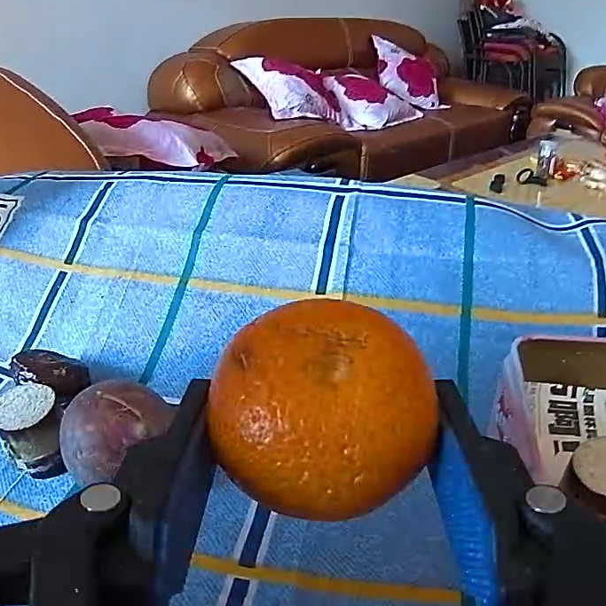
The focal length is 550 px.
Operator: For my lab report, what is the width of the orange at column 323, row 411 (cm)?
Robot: 4.4
